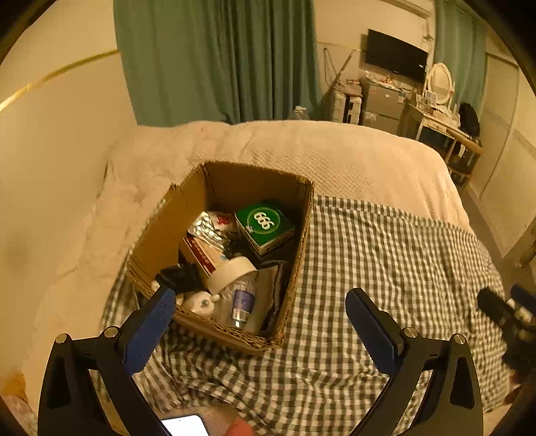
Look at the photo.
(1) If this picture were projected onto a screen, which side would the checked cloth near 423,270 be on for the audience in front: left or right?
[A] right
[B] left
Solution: [A] right
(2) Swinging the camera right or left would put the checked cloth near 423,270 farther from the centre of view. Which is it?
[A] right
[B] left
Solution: [B] left
